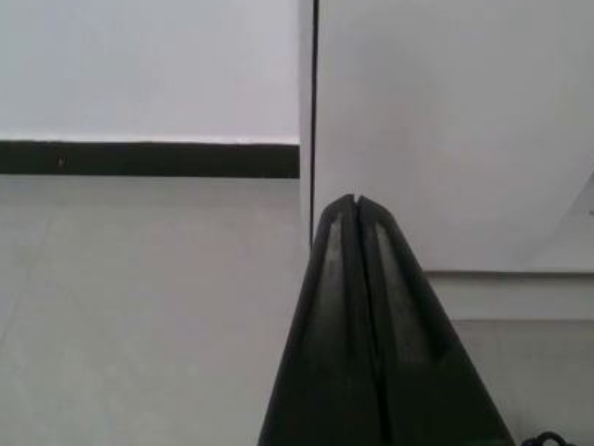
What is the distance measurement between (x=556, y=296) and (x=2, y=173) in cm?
72.7

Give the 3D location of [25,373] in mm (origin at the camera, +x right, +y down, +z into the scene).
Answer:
(-289, 161, 521)

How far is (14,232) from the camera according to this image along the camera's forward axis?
62.3cm

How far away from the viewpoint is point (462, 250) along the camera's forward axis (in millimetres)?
428

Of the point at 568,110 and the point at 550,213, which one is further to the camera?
the point at 550,213

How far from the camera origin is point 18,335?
546 mm

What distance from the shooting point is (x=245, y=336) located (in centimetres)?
54.3

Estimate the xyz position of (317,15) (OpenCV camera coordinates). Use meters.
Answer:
(0.011, -0.111, 0.261)

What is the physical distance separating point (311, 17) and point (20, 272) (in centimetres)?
50.3

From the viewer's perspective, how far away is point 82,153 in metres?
0.642

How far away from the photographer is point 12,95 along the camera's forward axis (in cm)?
58.5

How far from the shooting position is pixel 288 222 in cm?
63.1

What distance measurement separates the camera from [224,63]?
0.544 metres

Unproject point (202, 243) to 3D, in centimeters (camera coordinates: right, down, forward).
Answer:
(-11.9, 2.6, 61.4)

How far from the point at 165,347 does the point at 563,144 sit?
435mm

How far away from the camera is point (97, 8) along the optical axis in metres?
0.501

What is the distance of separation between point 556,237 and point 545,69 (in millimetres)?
242

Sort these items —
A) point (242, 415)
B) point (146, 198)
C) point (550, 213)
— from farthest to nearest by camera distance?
point (146, 198), point (242, 415), point (550, 213)

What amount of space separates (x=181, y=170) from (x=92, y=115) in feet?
0.415

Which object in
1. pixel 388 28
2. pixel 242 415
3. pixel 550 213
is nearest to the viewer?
pixel 388 28

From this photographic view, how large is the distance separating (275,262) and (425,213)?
0.829 feet

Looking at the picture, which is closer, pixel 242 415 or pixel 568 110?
pixel 568 110
